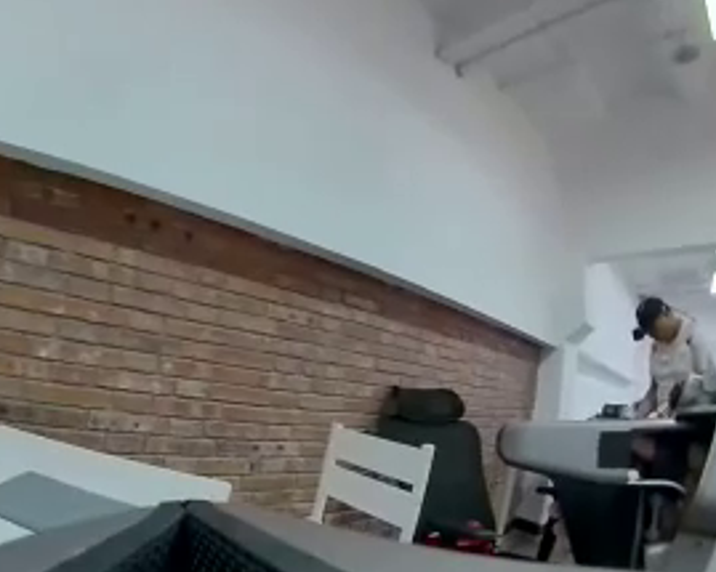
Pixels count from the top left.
For my depth test, please say which of the spot at pixel (275, 94) and the spot at pixel (384, 30) is the farther object. Use a full sentence. Checking the spot at pixel (275, 94) against the spot at pixel (384, 30), the farther from the camera turns out to be the spot at pixel (384, 30).
Guess how far the notebook near (49, 501) is from the lens. Use a full sentence. Seen from the camera, the notebook near (49, 501) lies at a depth of 0.42 metres.
Between the spot at pixel (155, 147) and the spot at pixel (429, 190), what's closest to the camera? Use a full sentence. For the spot at pixel (155, 147) versus the spot at pixel (429, 190), closer to the camera is the spot at pixel (155, 147).
What depth does the camera see the spot at pixel (184, 339) at? Use a full sentence. From the lens, the spot at pixel (184, 339) is about 1.09 metres away.
distance from the notebook near (49, 501) to the spot at pixel (184, 339)? Use a full sentence. The 3D distance between the notebook near (49, 501) and the spot at pixel (184, 339) comes to 0.69 metres.
What's the distance between the spot at pixel (384, 30) and the spot at pixel (275, 94)? Use a full sentence. The actual distance between the spot at pixel (384, 30) and the spot at pixel (275, 94) is close to 0.92 metres.
Let me know the depth of the spot at pixel (453, 278). Use a full sentence. Relative to the camera, the spot at pixel (453, 278) sits at a depth of 2.01 metres.
